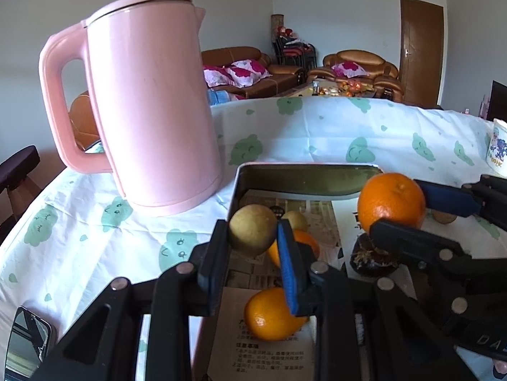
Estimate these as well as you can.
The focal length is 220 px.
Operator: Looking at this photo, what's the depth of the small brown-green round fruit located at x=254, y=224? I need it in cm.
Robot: 11 cm.
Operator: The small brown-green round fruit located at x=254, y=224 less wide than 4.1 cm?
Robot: Yes.
